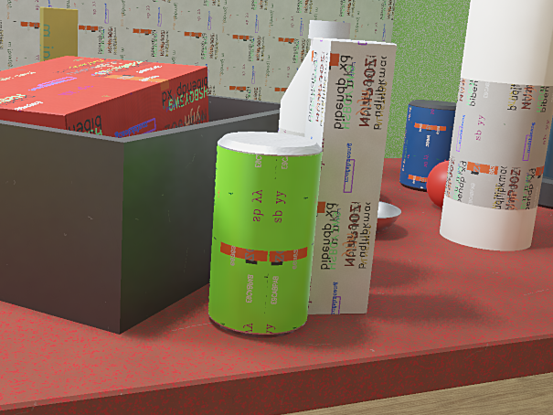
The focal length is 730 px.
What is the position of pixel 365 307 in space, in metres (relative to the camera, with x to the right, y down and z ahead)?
(0.062, 0.070, 0.514)

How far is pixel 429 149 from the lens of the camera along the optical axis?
92.0 cm

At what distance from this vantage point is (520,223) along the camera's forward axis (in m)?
0.697

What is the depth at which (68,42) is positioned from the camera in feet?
2.678

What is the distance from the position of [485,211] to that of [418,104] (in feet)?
0.869

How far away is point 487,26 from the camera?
26.21 inches

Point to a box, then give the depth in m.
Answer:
(347, 166), 0.485 m

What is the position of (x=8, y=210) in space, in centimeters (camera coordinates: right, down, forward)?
(-17.3, 0.2, 46.9)

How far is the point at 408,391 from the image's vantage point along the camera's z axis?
465mm

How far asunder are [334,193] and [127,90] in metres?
0.199

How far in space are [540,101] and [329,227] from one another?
0.290 meters

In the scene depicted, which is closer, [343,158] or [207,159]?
[343,158]

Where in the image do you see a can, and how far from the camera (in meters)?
(426,141), 0.919 meters

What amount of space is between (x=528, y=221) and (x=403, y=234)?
0.385ft

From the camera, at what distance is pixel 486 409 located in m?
1.669

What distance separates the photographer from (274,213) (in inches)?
17.31

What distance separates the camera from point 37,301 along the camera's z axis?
47.4 cm
